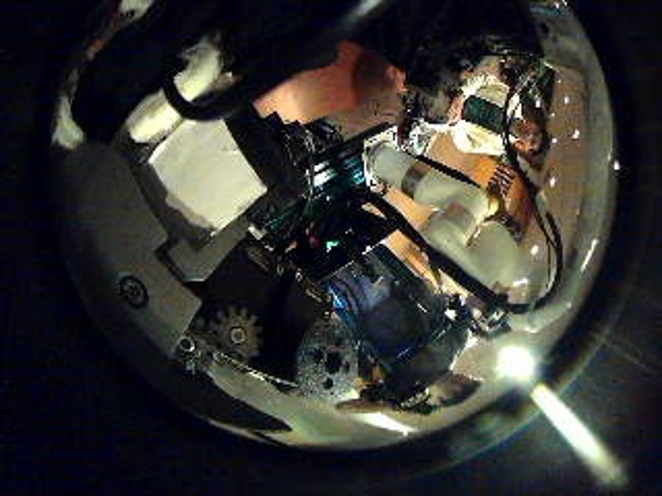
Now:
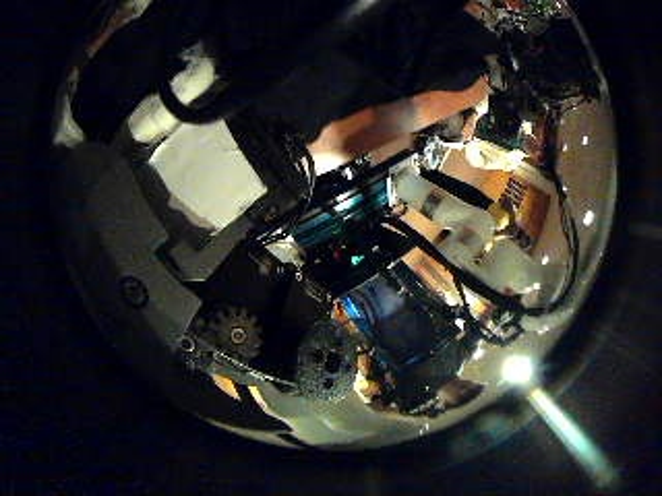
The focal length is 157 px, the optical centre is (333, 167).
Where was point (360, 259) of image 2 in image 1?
[336, 244]
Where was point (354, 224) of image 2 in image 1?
[329, 204]
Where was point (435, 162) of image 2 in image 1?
[421, 147]
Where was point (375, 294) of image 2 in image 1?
[357, 281]
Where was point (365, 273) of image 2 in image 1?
[339, 259]
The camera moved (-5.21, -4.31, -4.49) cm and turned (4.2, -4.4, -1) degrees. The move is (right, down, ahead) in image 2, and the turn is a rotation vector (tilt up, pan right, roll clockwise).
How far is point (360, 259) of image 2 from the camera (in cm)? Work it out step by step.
In image 1: (336, 244)
Lens distortion: too large to triangulate
Depth ≈ 47.2 cm
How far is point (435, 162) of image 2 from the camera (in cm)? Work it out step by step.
In image 1: (421, 147)
Lens distortion: too large to triangulate
Depth ≈ 146.5 cm
